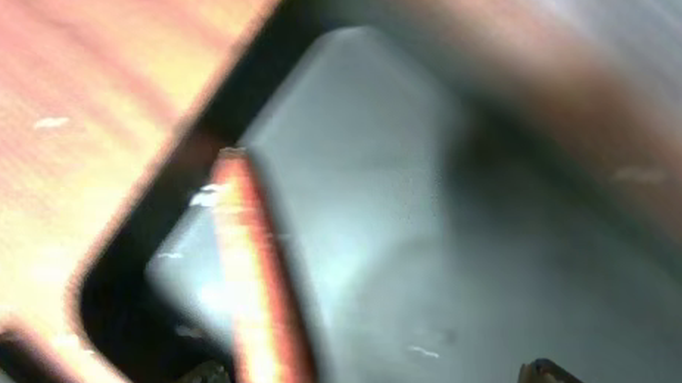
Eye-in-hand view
**In the actual world, the spot at pixel 108,99 is how far from the spot at pixel 167,217?
A: 13.5 cm B: 26.4 cm C: 3.5 cm D: 6.9 cm**
D

**What's the camera depth reading for the spot at pixel 470,320?
A: 21.1 cm B: 36.9 cm**
A

**Estimate, in the real 3D scene, the distance from the spot at pixel 33,249 to the spot at pixel 289,218.
A: 14.1 cm B: 29.1 cm C: 20.3 cm D: 41.8 cm**
A

**camera to the spot at pixel 289,218 distance pls
A: 14.4 cm B: 22.6 cm C: 35.5 cm**
B

**How far does the camera sit from the spot at pixel 33,249?
A: 51.1 cm B: 101.5 cm C: 25.7 cm**
C

**Range to the spot at pixel 69,109?
A: 13.0 cm B: 47.3 cm C: 24.8 cm D: 90.5 cm**
C

**please estimate depth for the spot at pixel 108,99
A: 24.3 cm B: 51.6 cm**
A

**How far away does the spot at pixel 167,217 sit from the point where this was shot?
A: 11.6 cm B: 22.4 cm**
B

